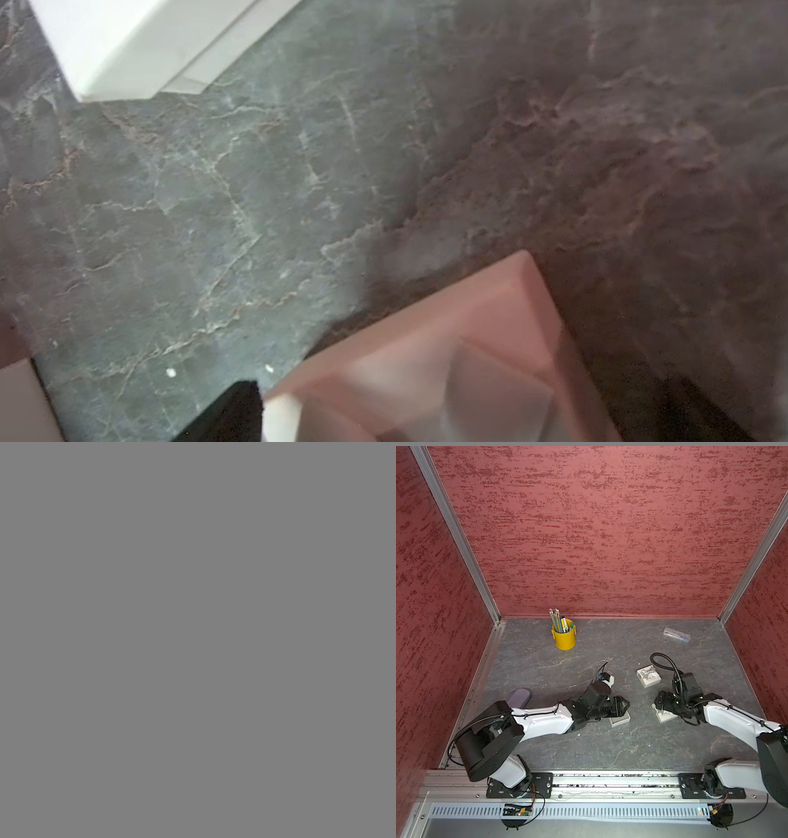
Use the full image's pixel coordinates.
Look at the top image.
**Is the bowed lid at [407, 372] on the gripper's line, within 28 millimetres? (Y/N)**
Y

